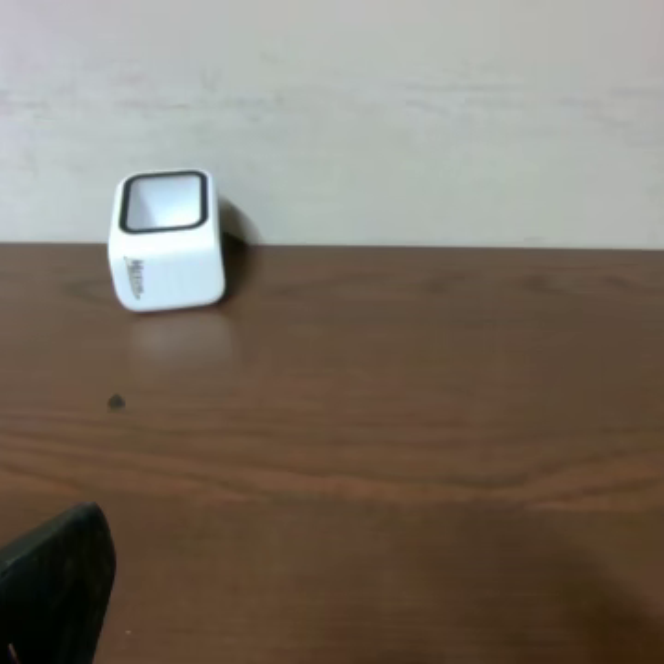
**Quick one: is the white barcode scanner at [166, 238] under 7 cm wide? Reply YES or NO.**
NO

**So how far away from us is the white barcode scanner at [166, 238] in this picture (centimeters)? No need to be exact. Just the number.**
47

